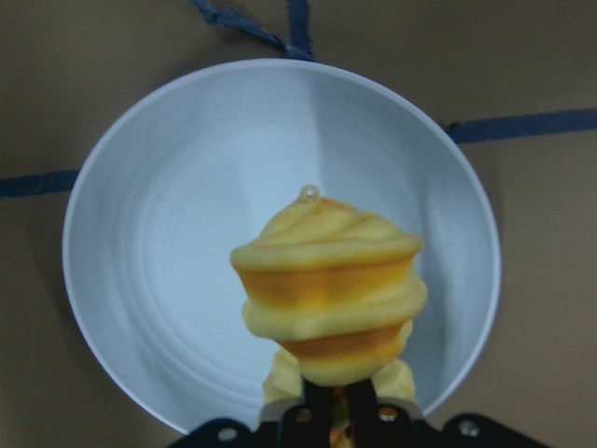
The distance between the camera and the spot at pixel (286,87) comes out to 18.1cm.
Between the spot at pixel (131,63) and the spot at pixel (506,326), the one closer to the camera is the spot at pixel (131,63).
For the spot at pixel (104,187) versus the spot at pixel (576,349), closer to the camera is the spot at pixel (104,187).
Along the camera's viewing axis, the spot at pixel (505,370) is 24.0cm out.
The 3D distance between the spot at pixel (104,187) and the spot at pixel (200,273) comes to 6.4cm.
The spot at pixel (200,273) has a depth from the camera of 22.6cm.
